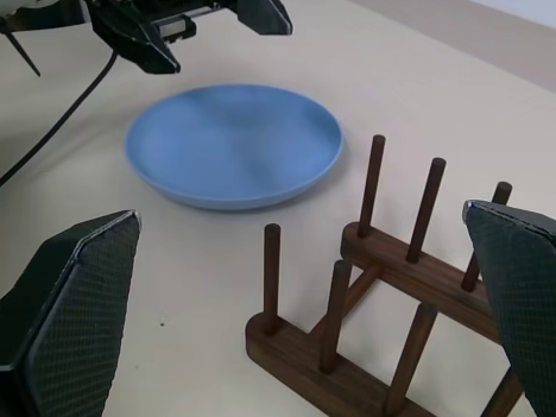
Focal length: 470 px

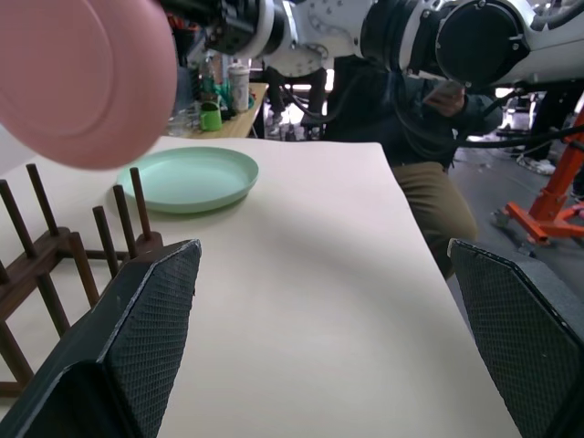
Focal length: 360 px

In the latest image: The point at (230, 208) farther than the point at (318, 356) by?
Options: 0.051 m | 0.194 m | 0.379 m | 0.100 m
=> 0.194 m
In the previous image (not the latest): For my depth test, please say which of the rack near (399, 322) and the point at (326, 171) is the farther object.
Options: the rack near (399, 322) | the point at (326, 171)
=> the point at (326, 171)
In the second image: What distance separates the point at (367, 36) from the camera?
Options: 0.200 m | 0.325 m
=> 0.325 m
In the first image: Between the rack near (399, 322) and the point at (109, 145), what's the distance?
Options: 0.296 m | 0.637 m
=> 0.296 m
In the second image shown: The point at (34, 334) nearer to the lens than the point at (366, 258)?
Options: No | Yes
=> Yes
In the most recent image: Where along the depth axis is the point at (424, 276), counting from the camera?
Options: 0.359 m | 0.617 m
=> 0.359 m
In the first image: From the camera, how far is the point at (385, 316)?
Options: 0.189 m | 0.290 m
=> 0.290 m
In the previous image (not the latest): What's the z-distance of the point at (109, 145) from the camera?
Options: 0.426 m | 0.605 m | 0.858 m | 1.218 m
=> 0.426 m
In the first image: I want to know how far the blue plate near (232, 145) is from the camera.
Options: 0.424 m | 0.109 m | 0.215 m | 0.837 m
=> 0.424 m
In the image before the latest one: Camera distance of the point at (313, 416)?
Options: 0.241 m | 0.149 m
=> 0.241 m
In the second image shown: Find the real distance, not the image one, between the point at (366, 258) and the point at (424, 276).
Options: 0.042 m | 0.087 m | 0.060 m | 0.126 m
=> 0.060 m
